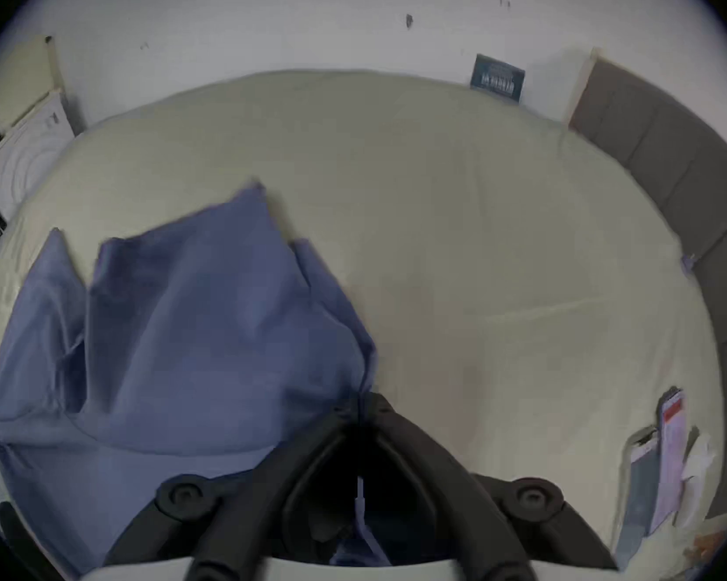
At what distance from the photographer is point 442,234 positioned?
0.189 m

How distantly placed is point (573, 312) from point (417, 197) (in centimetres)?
17.2

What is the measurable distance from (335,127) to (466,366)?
323 millimetres

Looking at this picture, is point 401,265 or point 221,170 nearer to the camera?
point 401,265

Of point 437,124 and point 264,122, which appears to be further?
point 437,124

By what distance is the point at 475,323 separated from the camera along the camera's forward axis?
150 mm

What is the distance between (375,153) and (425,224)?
0.123 m

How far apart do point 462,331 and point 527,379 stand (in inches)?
2.22

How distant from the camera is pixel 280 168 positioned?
0.725ft

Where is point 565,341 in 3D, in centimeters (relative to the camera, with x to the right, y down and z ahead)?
(15.5, 4.0, 14.8)

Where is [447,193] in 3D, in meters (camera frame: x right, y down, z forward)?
(0.081, -0.094, 0.221)

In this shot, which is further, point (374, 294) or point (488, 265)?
point (488, 265)

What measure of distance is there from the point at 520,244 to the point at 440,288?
10.5 centimetres

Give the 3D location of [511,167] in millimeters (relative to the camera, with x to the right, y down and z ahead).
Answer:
(209, -173, 283)

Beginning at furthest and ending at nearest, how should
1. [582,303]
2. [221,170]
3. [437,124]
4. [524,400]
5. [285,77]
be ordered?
1. [285,77]
2. [437,124]
3. [221,170]
4. [582,303]
5. [524,400]

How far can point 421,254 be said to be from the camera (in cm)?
17.5

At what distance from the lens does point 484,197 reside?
0.227 metres

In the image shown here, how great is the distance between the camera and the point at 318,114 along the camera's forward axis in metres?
0.321

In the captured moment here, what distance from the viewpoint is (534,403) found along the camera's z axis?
4.91 inches

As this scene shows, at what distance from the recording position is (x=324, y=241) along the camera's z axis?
17.3 centimetres

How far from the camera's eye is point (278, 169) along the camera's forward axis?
22.0 centimetres

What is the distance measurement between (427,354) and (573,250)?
21.2cm

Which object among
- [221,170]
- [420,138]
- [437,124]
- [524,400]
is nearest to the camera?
[524,400]
